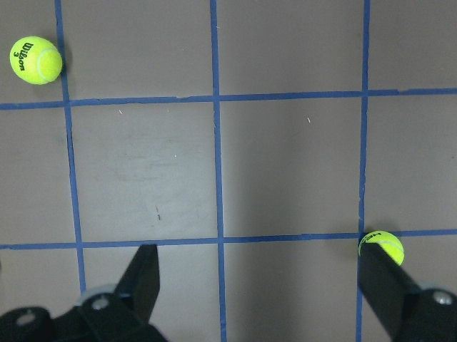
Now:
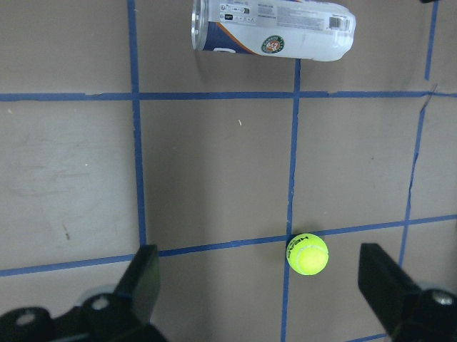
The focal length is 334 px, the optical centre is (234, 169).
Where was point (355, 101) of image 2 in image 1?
[429, 98]
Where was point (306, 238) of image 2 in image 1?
[379, 234]
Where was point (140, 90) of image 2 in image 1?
[220, 93]
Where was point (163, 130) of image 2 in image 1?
[239, 127]
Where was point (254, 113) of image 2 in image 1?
[323, 111]
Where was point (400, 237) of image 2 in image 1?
out of view
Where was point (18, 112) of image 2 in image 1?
[127, 112]
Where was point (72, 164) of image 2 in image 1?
[165, 155]
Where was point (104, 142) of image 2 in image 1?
[190, 137]
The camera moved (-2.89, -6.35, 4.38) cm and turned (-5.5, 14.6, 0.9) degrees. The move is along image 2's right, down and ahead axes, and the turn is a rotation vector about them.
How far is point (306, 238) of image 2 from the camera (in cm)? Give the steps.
Same point in image 1: (379, 234)
Lens distortion: small
With the camera's turn undone = (379, 234) rotated by (5.5, -14.6, -0.9) degrees = (286, 196)
Shift in y = 196 - 238 = -42 px
Pixels from centre = 196 - 169 = 27 px
Depth = (focal length * move down - pixels from centre * move ahead) / shift = (334 * (-6.35) - 27 * 4.38) / (-42) = (-2120.9 - 118.26) / (-42) = -2239.16 / (-42) = 53.3 cm
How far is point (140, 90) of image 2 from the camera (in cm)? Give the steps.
Same point in image 1: (220, 93)
Lens distortion: small
With the camera's turn undone = (220, 93) rotated by (5.5, -14.6, -0.9) degrees = (129, 55)
Shift in y = 55 - 90 = -35 px
Pixels from centre = 55 - 169 = -114 px
Depth = (focal length * move down - pixels from centre * move ahead) / shift = (334 * (-6.35) - (-114) * 4.38) / (-35) = (-2120.9 - (-499.32)) / (-35) = -1621.58 / (-35) = 46.3 cm
